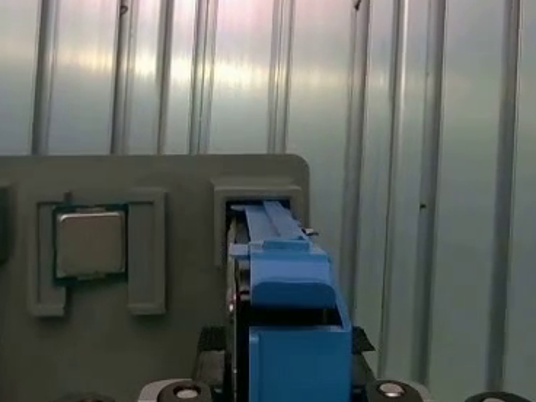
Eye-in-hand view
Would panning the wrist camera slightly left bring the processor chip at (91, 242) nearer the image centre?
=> Yes.
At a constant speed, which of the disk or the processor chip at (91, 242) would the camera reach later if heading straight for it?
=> The processor chip.
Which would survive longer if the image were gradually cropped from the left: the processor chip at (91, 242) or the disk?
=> The disk.
